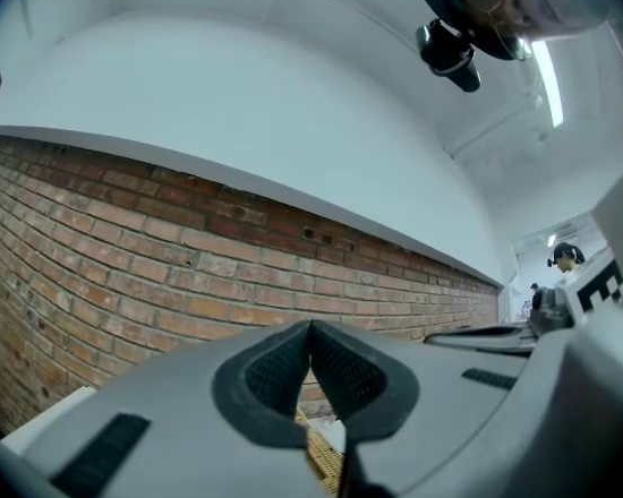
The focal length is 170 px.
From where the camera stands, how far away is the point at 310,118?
528 mm

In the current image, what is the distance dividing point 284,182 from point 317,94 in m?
0.544

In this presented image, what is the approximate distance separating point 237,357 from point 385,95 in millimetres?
1582

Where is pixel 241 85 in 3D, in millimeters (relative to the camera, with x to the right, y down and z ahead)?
(-248, -582, 429)

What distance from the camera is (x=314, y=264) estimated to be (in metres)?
0.564

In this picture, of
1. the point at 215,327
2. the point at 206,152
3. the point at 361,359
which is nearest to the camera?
the point at 361,359

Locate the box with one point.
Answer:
(327,461)

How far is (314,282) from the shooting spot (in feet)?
1.798

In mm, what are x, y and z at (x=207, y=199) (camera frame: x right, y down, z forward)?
(-314, -146, 455)

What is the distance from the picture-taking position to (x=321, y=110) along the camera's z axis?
0.566 meters

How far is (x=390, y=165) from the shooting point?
0.677 meters

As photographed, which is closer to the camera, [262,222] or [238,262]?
[238,262]

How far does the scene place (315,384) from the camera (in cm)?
46.1

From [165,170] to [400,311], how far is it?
104.2 centimetres

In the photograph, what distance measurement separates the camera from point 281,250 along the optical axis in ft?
1.720

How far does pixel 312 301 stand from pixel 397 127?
1092 millimetres

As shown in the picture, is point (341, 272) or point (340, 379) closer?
point (340, 379)

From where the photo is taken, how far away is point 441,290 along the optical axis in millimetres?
897
